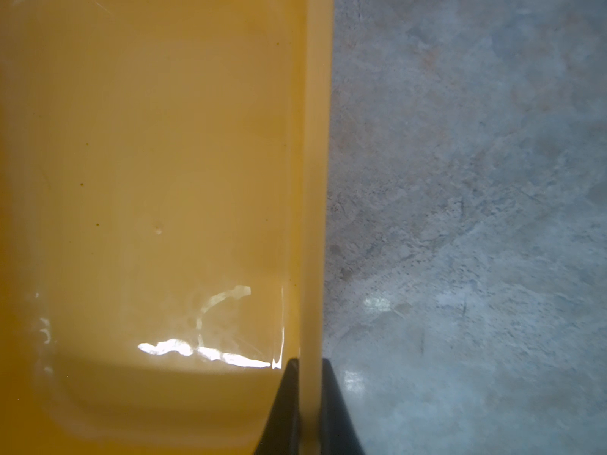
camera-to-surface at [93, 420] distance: 14 cm
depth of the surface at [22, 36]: 12 cm
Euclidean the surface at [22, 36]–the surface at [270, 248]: 15 cm
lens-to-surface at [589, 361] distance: 13 cm
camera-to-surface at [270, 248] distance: 13 cm
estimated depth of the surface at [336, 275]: 13 cm
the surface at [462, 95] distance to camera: 12 cm
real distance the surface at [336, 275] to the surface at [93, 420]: 15 cm
